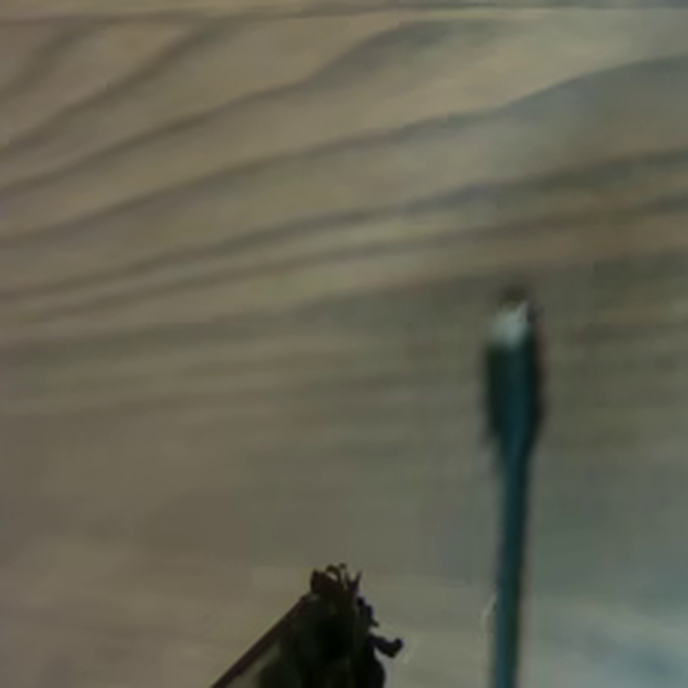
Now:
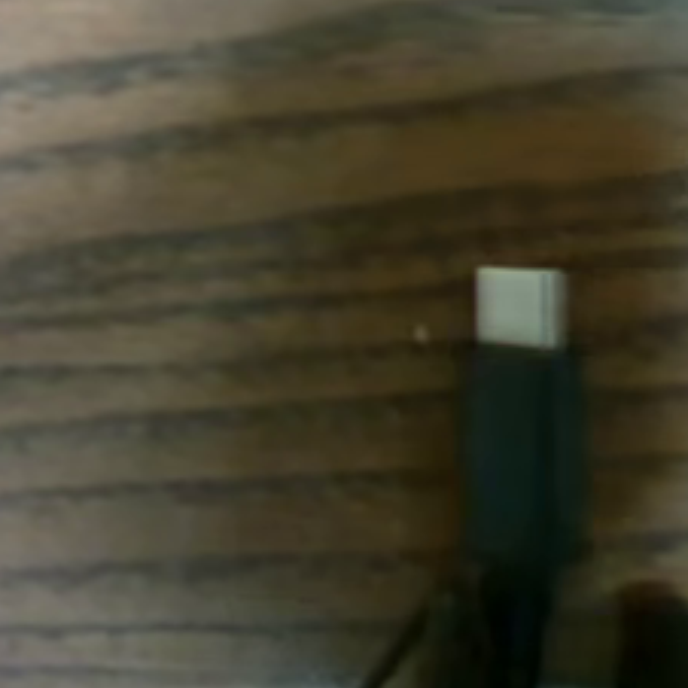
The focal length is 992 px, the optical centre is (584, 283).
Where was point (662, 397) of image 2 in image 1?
[604, 366]
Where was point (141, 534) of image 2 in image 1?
[364, 432]
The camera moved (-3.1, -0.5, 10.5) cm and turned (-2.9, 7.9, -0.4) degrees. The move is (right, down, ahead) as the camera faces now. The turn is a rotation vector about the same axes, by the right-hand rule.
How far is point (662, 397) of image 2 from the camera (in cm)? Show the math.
In image 1: (604, 366)
Lens distortion: small
Without the rotation = (604, 366) rotated by (2.9, -7.9, 0.4) degrees = (466, 316)
Disparity in x = 466 − 662 = -196 px
Pixels from centre = 466 − 584 = -118 px
Depth = (focal length × move right − pixels from centre × move ahead) ÷ disparity = (992 × (-3.1) − (-118) × 10.5) ÷ (-196) = (-3075.2 − (-1239)) ÷ (-196) = -1836.2 ÷ (-196) = 9.4 cm
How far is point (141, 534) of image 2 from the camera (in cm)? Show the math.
In image 1: (364, 432)
Lens distortion: small
Without the rotation = (364, 432) rotated by (2.9, -7.9, 0.4) degrees = (216, 384)
Disparity in y = 384 − 534 = -150 px
Pixels from centre = 384 − 283 = 101 px
Depth = (focal length × move down − pixels from centre × move ahead) ÷ disparity = (992 × (-0.5) − 101 × 10.5) ÷ (-150) = (-496 − 1060.5) ÷ (-150) = -1556.5 ÷ (-150) = 10.4 cm
